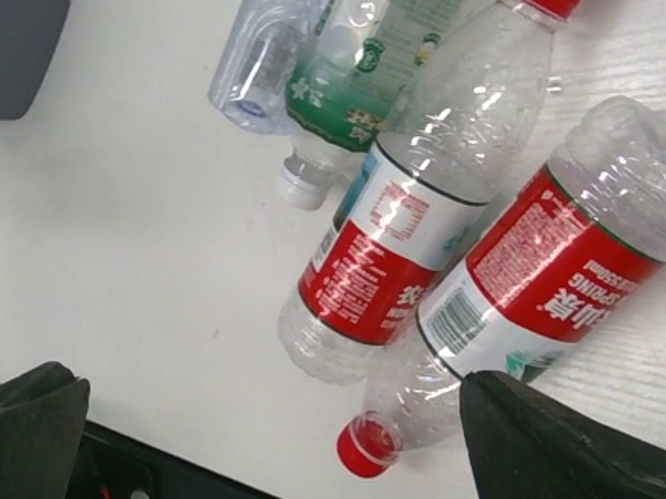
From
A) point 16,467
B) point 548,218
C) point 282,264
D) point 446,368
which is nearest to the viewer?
point 16,467

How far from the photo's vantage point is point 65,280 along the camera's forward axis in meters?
0.609

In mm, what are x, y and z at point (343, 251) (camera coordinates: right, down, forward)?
(5, 2, 326)

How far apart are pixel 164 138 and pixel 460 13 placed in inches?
10.10

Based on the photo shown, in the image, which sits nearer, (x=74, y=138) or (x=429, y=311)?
(x=429, y=311)

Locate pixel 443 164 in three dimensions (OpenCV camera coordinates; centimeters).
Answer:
(4.8, -3.7, 30.1)

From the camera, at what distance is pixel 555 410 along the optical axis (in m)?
0.112

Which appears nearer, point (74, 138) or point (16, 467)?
point (16, 467)

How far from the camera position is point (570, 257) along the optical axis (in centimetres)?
26.2

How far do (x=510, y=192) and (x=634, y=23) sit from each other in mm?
89

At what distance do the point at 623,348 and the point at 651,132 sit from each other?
0.104 metres

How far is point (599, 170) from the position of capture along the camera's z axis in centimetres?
25.7

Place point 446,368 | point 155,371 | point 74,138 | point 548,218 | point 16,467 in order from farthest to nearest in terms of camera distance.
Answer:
point 74,138
point 155,371
point 446,368
point 548,218
point 16,467

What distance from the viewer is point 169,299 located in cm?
51.5

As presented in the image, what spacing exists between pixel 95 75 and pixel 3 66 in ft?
0.284

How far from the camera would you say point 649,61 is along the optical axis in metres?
0.298

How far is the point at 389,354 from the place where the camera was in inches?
12.98

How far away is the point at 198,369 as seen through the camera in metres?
0.501

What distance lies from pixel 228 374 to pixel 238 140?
0.555ft

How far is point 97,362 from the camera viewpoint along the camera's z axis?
0.591 meters

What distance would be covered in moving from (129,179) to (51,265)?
158 mm

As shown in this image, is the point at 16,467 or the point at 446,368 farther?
the point at 446,368

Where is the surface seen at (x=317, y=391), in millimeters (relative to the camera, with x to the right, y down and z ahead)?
(-11, 93, 428)
